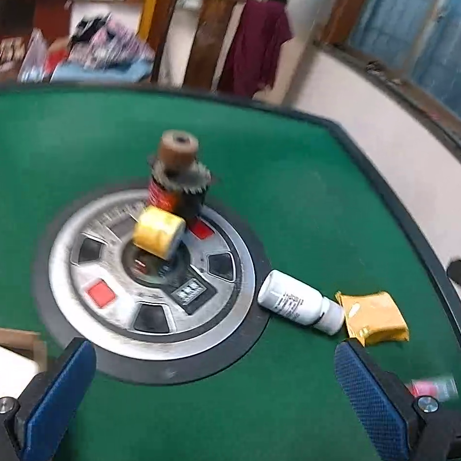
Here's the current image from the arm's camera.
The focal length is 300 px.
Which is nearer the right edge of the frame, the yellow tape roll or the white bottle located at x=283, y=295?
The white bottle.
Suppose I rotate this shot 90° counterclockwise to make it portrait. Will the yellow tape roll sit lower or higher in the frame than the white bottle located at x=283, y=295?
Lower.
